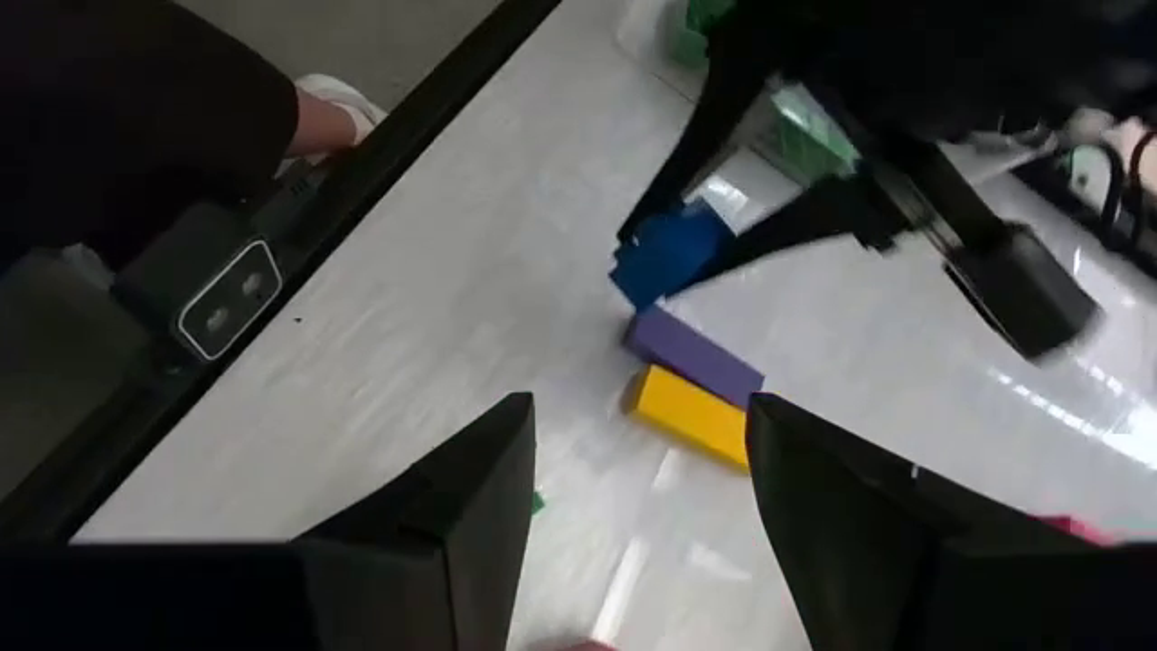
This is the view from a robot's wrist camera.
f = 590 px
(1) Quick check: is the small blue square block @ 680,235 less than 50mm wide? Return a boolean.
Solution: true
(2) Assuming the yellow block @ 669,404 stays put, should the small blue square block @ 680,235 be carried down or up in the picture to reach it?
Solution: down
